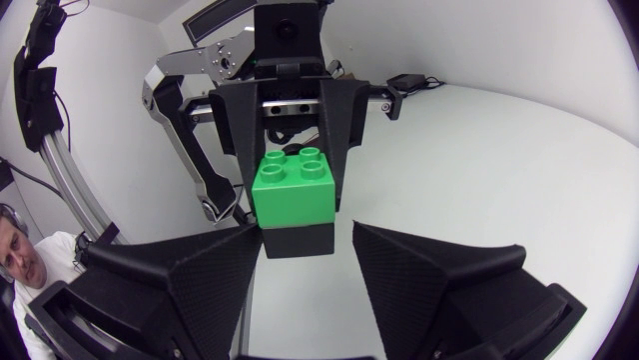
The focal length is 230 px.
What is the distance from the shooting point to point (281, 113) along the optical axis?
0.504 feet

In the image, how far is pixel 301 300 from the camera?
31.7 cm

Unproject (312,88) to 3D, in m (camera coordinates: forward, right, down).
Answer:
(0.150, 0.001, -0.055)

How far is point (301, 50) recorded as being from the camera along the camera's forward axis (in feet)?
0.478

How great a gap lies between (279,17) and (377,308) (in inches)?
7.16

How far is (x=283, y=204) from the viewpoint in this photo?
0.086 meters

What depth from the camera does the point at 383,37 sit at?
112.0 cm

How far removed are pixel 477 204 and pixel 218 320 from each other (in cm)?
38.4

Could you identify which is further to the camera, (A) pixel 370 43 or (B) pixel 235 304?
(A) pixel 370 43

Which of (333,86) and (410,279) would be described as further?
(333,86)

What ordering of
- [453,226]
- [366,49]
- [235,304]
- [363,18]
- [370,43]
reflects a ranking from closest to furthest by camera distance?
1. [235,304]
2. [453,226]
3. [363,18]
4. [370,43]
5. [366,49]

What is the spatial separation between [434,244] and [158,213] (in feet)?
4.692

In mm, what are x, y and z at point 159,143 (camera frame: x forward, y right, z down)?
(1325, -1058, -173)

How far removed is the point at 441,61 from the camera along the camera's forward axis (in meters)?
0.783

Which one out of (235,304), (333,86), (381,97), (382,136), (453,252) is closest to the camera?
(453,252)

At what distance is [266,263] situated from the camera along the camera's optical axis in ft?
1.435

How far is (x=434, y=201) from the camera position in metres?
0.360

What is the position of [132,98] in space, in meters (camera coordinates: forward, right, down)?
(1.144, -1.222, -0.477)

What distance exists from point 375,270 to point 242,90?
119mm

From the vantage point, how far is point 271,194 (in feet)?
0.274

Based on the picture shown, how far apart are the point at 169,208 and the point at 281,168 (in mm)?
1463

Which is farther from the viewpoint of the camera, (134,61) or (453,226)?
(134,61)

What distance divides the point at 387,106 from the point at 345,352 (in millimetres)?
277
